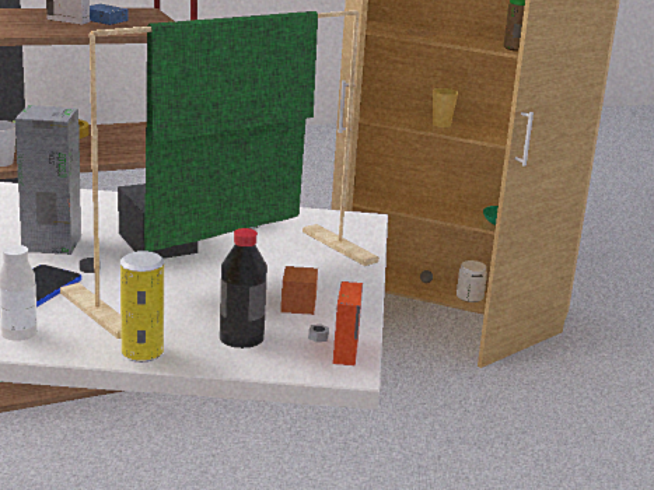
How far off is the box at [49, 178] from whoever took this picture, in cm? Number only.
160
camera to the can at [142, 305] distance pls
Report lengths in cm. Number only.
133
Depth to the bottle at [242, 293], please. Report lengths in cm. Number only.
138
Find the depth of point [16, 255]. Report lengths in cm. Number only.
136
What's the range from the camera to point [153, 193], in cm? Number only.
148
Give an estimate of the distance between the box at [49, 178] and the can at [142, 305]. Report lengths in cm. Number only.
37
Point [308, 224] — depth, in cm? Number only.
181
